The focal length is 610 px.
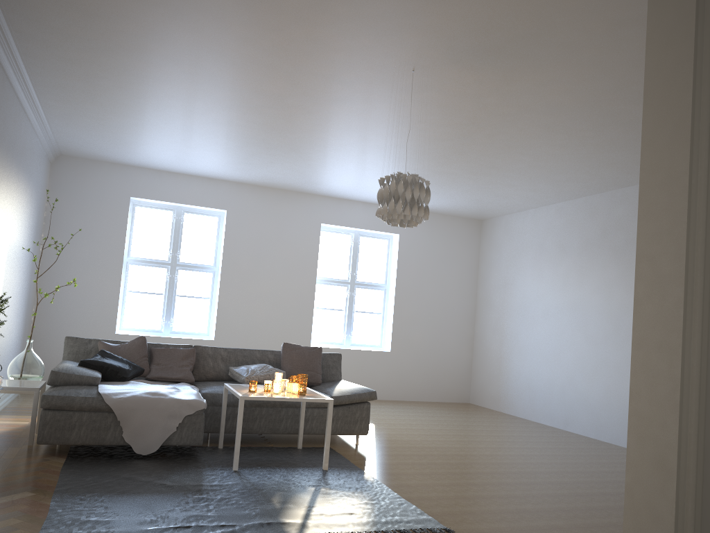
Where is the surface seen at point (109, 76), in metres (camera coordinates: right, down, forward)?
(-1.89, -1.53, 4.72)

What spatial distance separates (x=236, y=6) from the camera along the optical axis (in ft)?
11.4

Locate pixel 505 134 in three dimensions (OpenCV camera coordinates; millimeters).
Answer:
(1308, -1224, 5332)

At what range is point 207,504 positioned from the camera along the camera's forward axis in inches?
133

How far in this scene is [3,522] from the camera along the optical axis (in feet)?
9.42

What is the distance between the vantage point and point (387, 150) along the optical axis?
6116 mm

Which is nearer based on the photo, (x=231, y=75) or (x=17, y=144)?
(x=231, y=75)

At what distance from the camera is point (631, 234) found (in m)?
6.64

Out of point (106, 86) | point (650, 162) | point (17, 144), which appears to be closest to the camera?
point (650, 162)

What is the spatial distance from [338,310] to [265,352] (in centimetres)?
300

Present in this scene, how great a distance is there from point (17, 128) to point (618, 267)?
6067mm

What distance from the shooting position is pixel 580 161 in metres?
5.93

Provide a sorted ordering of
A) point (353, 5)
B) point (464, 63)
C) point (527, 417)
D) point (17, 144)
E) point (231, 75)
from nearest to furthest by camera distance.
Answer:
point (353, 5)
point (464, 63)
point (231, 75)
point (17, 144)
point (527, 417)

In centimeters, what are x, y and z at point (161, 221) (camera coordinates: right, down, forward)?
(-254, -71, 806)

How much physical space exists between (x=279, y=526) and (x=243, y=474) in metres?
1.03

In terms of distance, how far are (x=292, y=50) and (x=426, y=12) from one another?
101cm

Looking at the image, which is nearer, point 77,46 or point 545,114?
point 77,46

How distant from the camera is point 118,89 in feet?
16.3

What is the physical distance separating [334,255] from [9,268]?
4.40 meters

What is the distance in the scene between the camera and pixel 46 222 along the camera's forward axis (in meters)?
7.35

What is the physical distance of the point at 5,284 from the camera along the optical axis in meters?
5.43

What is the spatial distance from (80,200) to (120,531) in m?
5.56

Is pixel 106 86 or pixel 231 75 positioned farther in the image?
pixel 106 86
